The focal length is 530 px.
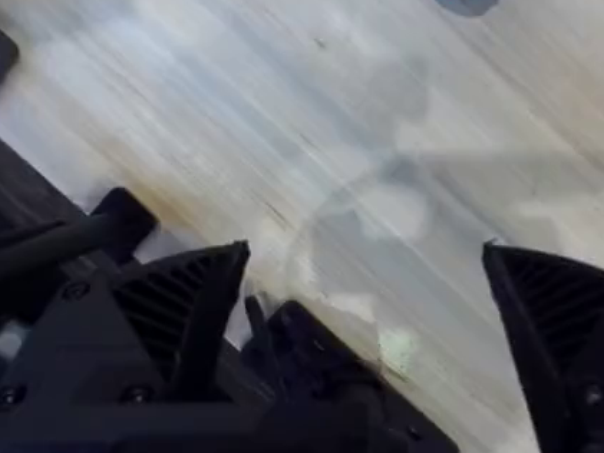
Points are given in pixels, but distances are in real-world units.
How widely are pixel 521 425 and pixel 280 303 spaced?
0.230m

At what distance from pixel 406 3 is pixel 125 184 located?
27.1cm

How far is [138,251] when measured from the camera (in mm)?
467

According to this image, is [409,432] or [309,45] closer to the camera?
[309,45]

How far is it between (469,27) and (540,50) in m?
0.056

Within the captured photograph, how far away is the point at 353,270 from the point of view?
43.5 centimetres

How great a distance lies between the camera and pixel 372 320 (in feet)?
1.446

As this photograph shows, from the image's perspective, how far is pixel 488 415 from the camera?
1.437 feet

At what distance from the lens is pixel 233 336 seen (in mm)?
466

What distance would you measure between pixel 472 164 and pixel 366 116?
92mm

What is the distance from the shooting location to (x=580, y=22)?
0.366m

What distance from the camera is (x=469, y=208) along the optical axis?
408mm

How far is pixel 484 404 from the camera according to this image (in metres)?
0.437

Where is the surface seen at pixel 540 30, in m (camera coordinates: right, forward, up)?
(0.179, 0.373, 0.147)

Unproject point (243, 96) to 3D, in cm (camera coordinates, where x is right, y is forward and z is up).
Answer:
(-4.6, 42.4, 10.4)

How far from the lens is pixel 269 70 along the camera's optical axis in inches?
16.41

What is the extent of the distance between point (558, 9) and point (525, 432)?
34.5 cm

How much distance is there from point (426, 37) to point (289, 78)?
0.111 meters

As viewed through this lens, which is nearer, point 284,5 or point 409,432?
point 284,5

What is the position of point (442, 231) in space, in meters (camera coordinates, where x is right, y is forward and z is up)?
(0.114, 0.415, -0.004)

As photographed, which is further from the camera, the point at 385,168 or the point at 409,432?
the point at 409,432
